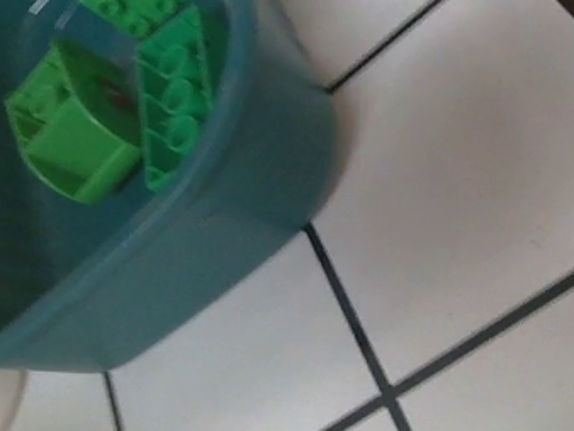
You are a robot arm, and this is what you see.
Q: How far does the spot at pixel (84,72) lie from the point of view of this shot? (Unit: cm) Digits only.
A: 25.5
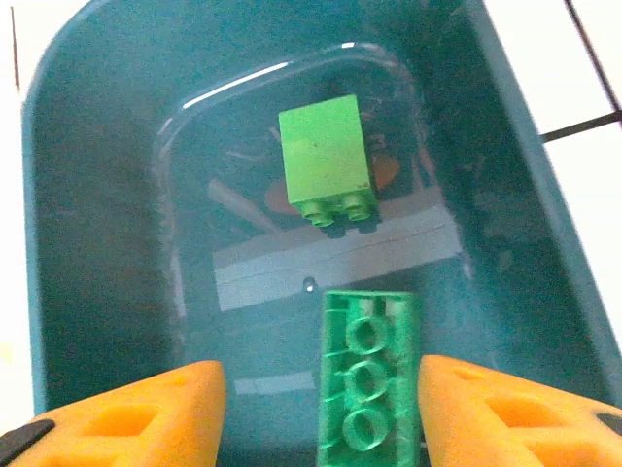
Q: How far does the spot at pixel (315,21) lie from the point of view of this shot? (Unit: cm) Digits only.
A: 16.5
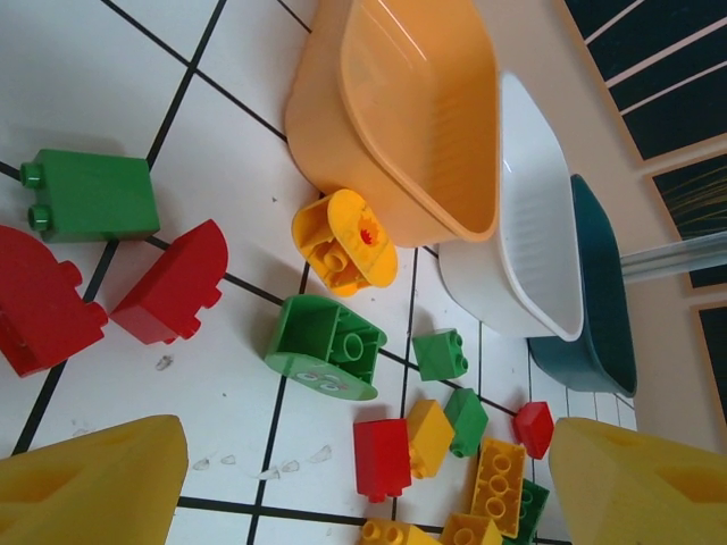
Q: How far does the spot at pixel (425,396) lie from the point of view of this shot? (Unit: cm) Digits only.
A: 31.9
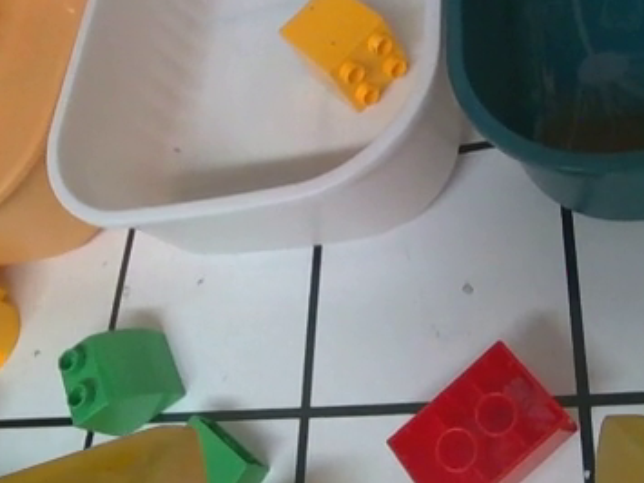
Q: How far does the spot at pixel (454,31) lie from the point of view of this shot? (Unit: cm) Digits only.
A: 21.9
